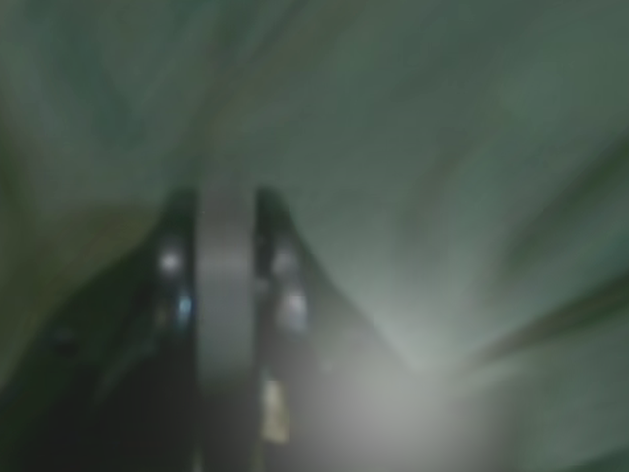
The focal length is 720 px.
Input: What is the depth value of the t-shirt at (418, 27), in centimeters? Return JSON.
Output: {"result_cm": 14.4}
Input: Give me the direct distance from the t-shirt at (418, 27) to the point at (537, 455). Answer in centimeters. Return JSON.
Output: {"result_cm": 9.2}
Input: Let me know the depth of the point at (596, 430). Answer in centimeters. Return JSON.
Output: {"result_cm": 15.7}
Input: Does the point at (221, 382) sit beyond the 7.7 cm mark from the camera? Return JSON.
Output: {"result": true}
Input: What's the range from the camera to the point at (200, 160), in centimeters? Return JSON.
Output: {"result_cm": 14.6}
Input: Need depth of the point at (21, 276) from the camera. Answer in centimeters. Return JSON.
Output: {"result_cm": 14.3}
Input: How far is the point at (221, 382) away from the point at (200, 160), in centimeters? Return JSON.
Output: {"result_cm": 5.9}
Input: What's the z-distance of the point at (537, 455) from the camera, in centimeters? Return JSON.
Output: {"result_cm": 15.8}
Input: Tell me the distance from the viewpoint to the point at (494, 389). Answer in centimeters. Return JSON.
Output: {"result_cm": 15.6}
